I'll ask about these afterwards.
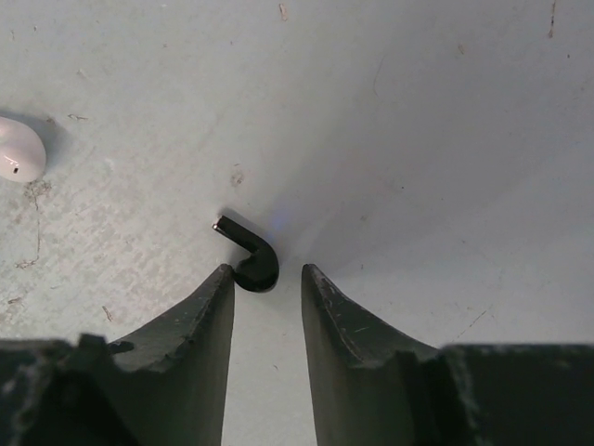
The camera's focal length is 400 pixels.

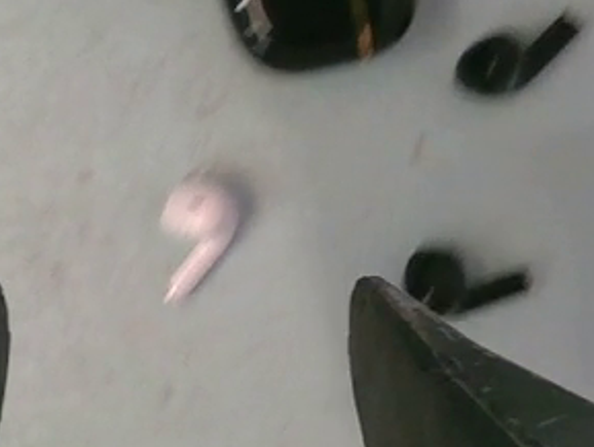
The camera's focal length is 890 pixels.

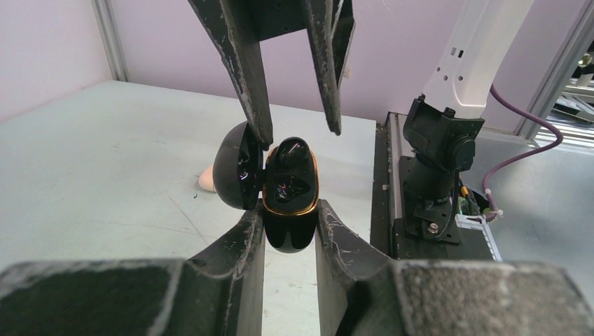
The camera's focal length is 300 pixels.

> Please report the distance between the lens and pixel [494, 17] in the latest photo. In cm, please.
Depth: 30.1 centimeters.
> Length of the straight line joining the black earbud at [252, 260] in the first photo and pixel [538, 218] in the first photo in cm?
About 10.5 centimeters, straight-line.
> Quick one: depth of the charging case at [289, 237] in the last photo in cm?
About 11.8 centimeters.
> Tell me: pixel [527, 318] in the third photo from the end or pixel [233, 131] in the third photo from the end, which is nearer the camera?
Pretty sure it's pixel [233, 131] in the third photo from the end.
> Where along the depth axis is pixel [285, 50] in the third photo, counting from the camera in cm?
About 69.6 centimeters.
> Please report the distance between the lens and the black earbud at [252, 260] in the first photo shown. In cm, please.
It's 14.8 centimeters away.
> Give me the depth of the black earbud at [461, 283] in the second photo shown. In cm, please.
Its depth is about 22.0 centimeters.
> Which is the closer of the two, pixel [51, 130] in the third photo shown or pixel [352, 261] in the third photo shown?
That would be pixel [352, 261] in the third photo shown.
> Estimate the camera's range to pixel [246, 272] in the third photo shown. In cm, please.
6.9 centimeters.
